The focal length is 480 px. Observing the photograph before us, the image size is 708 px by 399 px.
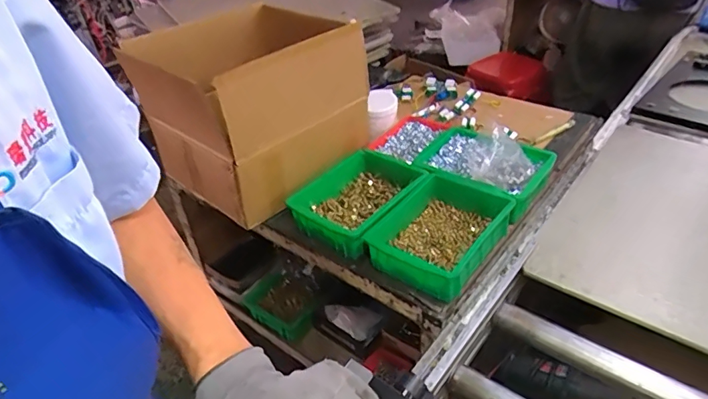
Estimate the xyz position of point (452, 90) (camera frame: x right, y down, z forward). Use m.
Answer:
(0.269, -0.300, 1.326)

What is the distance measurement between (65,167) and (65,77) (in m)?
0.07

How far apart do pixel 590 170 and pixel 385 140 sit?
465 mm

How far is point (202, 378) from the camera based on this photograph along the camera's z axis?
365 mm

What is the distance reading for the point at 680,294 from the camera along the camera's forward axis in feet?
2.68

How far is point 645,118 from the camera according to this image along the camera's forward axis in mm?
1283

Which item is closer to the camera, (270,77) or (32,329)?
(32,329)

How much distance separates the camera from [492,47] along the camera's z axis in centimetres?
230.9

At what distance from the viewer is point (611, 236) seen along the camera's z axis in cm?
93.3

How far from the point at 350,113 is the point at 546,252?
51.2 centimetres

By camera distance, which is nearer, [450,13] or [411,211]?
[411,211]

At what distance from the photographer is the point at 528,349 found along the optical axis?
2.884ft

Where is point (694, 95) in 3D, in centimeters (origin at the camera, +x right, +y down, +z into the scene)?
(107.7, -32.9, 152.5)

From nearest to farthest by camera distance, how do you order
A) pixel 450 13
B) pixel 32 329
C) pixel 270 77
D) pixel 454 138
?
pixel 32 329 < pixel 454 138 < pixel 270 77 < pixel 450 13

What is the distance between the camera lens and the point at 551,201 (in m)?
1.03

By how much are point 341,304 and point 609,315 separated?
664 mm

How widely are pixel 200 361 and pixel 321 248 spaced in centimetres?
53.7

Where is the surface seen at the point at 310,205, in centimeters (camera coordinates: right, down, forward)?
(-8.7, 1.3, 95.9)

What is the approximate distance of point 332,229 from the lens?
882 mm

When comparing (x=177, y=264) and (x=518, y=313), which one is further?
(x=518, y=313)

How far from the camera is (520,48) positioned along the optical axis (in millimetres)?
2439

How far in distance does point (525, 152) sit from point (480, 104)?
0.37 m

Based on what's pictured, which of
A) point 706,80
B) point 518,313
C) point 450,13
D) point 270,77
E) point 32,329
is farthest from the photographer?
point 450,13
